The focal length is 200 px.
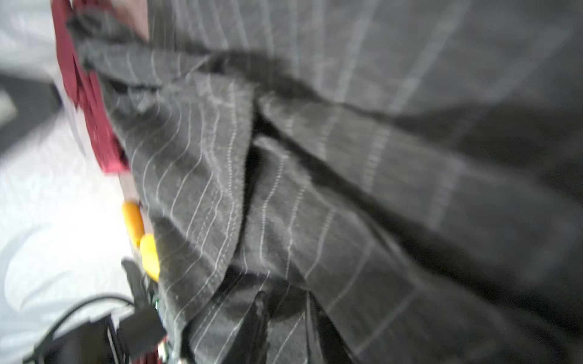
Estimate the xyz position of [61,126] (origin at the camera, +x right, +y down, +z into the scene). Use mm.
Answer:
(-488, -118, 448)

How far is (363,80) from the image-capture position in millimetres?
61

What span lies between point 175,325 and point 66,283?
1.993 ft

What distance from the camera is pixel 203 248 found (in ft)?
0.456

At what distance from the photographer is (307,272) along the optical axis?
0.097 m

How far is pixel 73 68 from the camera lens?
11.99 inches

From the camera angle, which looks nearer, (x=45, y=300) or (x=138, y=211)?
(x=138, y=211)

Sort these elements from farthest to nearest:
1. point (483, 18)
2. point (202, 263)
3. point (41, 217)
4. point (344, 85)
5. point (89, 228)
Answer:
1. point (89, 228)
2. point (41, 217)
3. point (202, 263)
4. point (344, 85)
5. point (483, 18)

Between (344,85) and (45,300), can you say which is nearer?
(344,85)

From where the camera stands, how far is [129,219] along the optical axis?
1.063 feet

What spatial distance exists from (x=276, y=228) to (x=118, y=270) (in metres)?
0.689

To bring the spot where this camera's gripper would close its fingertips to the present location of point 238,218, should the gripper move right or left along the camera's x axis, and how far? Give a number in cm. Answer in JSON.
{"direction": "left", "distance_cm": 2.5}

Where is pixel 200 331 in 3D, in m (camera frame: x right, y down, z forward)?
(-0.055, 0.091, 0.134)

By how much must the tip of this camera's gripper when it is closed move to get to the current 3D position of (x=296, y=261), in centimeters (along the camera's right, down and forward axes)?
(0.7, -1.4, 0.8)

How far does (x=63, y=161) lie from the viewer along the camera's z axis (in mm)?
460

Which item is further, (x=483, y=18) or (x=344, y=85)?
(x=344, y=85)

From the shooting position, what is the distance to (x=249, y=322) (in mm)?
72

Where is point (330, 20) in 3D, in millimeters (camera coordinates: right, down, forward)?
(14, -46, 62)

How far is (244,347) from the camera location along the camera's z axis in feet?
0.204

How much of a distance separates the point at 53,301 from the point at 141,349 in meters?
0.392

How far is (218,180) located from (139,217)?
0.287 meters

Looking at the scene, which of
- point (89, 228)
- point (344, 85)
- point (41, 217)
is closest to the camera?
point (344, 85)

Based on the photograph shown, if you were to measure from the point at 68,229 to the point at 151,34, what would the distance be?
22.39 inches

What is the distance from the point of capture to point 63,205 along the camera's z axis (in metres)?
0.473

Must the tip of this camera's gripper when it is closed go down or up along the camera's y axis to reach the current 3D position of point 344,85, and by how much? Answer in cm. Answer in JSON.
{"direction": "up", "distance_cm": 8.0}

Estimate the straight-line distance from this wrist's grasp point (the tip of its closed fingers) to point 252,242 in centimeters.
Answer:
3.7

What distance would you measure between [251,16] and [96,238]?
26.65 inches
